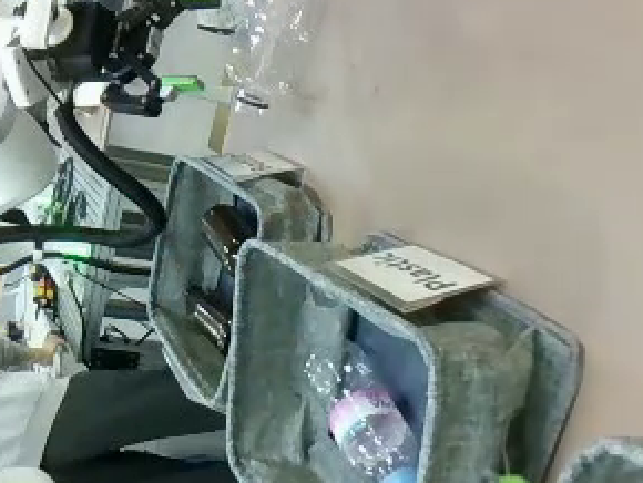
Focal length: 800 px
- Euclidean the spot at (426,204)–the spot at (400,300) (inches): 6
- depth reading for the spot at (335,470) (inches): 27
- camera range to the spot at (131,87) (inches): 33
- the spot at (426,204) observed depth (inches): 25
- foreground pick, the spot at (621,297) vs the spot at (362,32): spot at (621,297)
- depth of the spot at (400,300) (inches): 20
